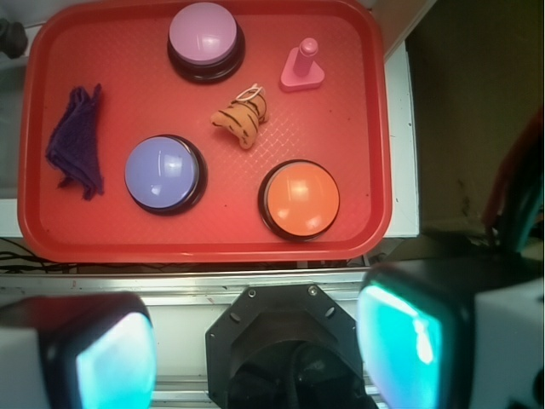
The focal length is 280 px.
I want to know how far the rag @ (77, 140) is from the camera. (in centimeters)
Answer:
27.6
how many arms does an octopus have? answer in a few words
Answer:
eight arms
Next, the distance between the rag @ (77, 140) and the purple button @ (165, 172). (in centimeters)
Answer:
10.1
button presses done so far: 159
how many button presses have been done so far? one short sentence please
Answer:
159 button presses have been done so far.
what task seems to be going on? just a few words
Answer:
handling objects on a tray
Checking: how far is point (176, 118) from point (100, 113) (centimeters)?
Answer:
8.9
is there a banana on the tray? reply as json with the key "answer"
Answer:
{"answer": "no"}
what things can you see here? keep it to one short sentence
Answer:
there's a red tray holding three round buttons, a dark purple cloth, a small striped toy and a pink peg-like piece, with gripper fingers at the bottom.
how far is it point (421, 216) to point (43, 60)
(in centimeters)
Answer:
47.4
